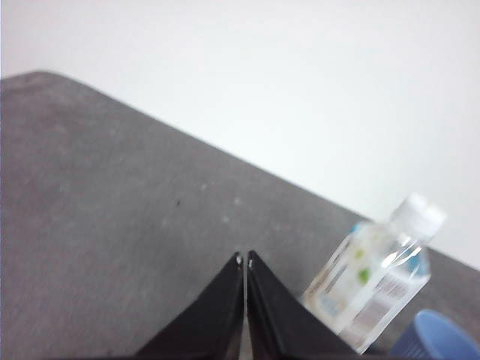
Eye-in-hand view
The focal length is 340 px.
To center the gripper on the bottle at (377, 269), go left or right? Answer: Right.
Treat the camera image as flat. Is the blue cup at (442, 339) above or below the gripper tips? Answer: The blue cup at (442, 339) appears below the gripper tips in the camera image.
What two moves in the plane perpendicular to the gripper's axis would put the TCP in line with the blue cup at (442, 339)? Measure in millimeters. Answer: Shift 195mm to the right and 195mm down.
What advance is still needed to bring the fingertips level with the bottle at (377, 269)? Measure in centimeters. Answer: Around 9.8cm to go.
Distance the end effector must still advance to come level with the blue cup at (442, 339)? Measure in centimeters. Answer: I'd say 15.7cm.
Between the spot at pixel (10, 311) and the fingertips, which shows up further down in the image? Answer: The spot at pixel (10, 311) is further down in the image.
